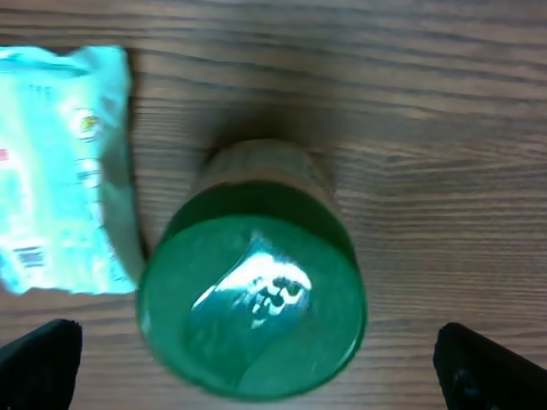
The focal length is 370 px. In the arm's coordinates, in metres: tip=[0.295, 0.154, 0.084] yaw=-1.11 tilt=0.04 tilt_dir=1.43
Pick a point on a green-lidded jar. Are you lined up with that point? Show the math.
Green-lidded jar: pixel (253, 303)
Where the gripper would land: (259, 326)
Error right in the image: about -0.001 m
Error up in the image: about 0.007 m
Image right, in the arm's axes = (cos(yaw), sin(yaw)) = (cos(-1.11), sin(-1.11)) = (0.445, -0.896)
Image up, in the arm's axes = (-sin(yaw), cos(yaw)) = (0.896, 0.445)
Move = error right * image right + error up * image up = -0.001 * (0.445, -0.896) + 0.007 * (0.896, 0.445) = (0.006, 0.004) m
Goal = tip + move = (0.295, 0.154) + (0.006, 0.004) = (0.301, 0.158) m
Distance to move = sqrt(0.006^2 + 0.004^2) = 0.007 m
Lined up (within 0.02 m)? 0.007 < 0.02, so yes
